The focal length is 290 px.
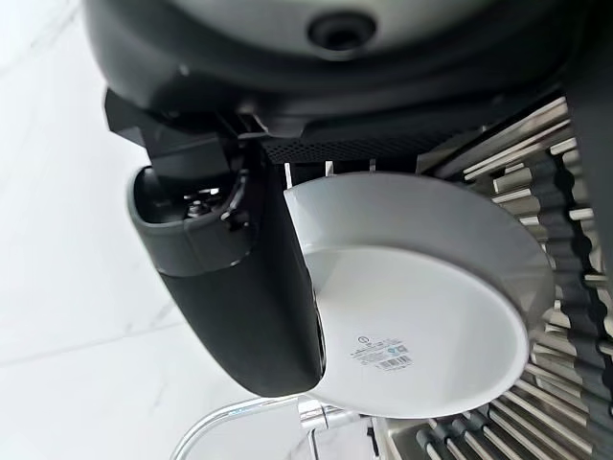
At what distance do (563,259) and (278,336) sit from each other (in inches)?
6.96

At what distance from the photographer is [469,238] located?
0.100 m

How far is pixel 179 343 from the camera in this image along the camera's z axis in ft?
1.489

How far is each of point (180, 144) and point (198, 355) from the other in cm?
47.4

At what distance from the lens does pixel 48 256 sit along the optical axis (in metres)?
0.439

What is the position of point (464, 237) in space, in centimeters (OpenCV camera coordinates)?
(5.4, -0.1, 9.9)

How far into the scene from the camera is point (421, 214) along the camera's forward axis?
99 mm

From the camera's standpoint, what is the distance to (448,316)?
11.1cm

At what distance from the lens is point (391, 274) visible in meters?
0.102

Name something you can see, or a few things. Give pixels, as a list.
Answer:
- underside (431,306)

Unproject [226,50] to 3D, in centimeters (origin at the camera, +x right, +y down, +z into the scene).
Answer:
(-1.1, -2.7, 4.1)

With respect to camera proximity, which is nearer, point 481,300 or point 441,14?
point 441,14

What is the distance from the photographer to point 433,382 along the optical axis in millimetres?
142

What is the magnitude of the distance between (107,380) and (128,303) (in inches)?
4.94

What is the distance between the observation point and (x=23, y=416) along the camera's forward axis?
440mm

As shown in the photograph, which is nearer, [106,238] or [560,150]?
[560,150]

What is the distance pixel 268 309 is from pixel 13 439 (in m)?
0.658

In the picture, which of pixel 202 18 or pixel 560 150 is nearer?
pixel 202 18
